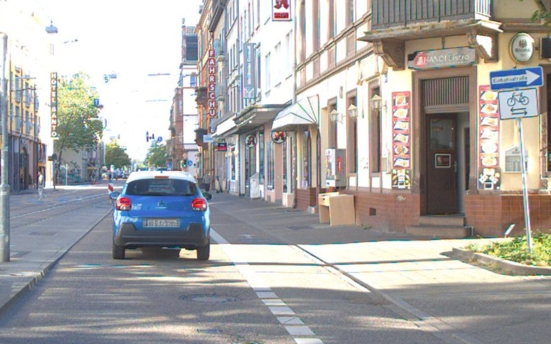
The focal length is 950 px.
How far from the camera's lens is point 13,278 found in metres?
12.9

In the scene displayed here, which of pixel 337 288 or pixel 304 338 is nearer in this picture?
pixel 304 338

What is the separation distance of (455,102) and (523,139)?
1.82 metres

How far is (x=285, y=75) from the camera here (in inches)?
1528

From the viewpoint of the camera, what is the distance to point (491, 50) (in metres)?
20.1

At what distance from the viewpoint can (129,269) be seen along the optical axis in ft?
49.6

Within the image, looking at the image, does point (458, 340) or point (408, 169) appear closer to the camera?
point (458, 340)

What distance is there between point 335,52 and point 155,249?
13841 millimetres

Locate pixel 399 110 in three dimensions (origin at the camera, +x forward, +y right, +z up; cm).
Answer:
(2180, 277, 133)

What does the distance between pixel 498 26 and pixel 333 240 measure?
5.43m

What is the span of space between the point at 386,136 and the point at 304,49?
12971 mm

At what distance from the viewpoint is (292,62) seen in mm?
37614

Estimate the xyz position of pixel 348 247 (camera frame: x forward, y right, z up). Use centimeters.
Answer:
(1914, 143, -143)

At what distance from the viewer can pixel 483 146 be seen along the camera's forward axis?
20.6 m

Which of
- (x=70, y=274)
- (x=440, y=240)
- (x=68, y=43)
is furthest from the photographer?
(x=68, y=43)

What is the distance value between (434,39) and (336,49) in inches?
285

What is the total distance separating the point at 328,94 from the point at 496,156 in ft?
32.6

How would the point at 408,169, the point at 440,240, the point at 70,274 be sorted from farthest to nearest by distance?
1. the point at 408,169
2. the point at 440,240
3. the point at 70,274

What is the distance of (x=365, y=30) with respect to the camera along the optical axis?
24526mm

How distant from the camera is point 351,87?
2642cm

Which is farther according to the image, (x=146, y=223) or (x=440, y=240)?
(x=440, y=240)

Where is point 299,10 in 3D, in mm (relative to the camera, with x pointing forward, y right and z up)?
(35318, 882, 5665)

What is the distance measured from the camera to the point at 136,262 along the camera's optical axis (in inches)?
626
